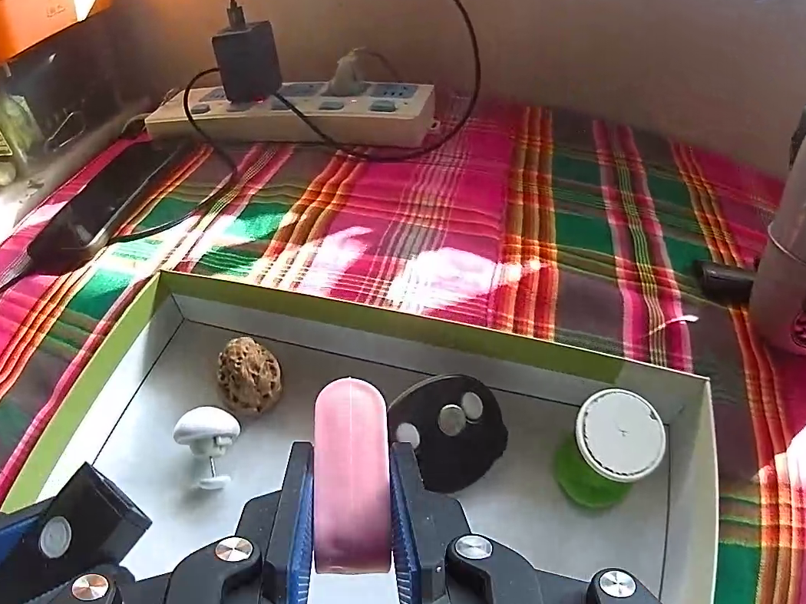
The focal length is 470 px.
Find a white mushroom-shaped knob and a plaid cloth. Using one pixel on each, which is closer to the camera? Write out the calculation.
White mushroom-shaped knob: pixel (206, 439), depth ≈ 16.9 cm
Plaid cloth: pixel (580, 193), depth ≈ 27.9 cm
Comparison: 16.9 < 27.9
Answer: white mushroom-shaped knob
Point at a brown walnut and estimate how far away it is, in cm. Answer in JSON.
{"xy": [248, 376], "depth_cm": 17.5}
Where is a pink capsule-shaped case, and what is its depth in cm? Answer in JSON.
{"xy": [351, 477], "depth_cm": 10.7}
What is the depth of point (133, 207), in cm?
31.0
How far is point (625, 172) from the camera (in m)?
0.295
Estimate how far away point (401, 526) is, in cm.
8.7
